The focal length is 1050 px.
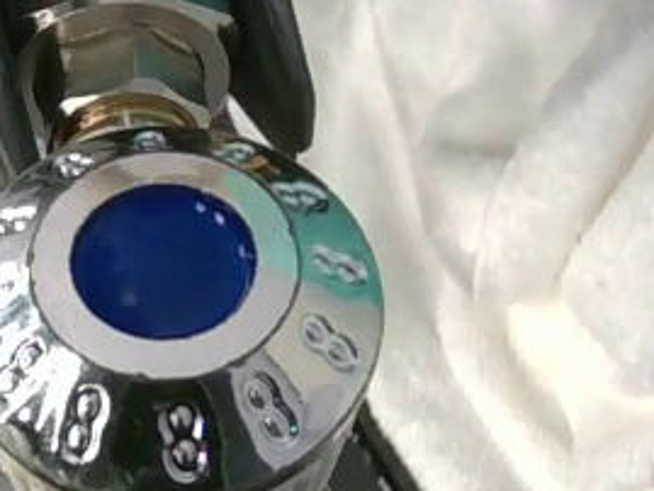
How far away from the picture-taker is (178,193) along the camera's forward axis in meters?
0.100

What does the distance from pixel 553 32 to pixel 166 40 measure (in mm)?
298

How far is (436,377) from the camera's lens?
1.465 feet

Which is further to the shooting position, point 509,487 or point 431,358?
point 431,358

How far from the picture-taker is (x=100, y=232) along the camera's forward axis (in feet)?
0.314

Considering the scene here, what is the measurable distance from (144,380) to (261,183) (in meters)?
0.024

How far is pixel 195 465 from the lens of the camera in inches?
3.46

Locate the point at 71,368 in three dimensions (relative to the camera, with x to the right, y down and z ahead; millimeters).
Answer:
(-22, 11, 89)

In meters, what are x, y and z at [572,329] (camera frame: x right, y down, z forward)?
(0.086, 0.031, 0.390)

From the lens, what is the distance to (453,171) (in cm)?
44.2

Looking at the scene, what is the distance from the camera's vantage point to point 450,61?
19.07 inches

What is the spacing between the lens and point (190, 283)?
3.70 inches

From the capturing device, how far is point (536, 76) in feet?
1.439

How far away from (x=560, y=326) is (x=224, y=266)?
12.61 inches

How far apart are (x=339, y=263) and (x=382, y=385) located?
0.366 meters

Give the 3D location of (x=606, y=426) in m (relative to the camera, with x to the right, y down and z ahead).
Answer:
(0.089, 0.059, 0.348)

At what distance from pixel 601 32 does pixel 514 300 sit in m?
0.091

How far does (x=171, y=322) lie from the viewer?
0.300 feet

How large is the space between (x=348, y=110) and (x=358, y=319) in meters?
0.458
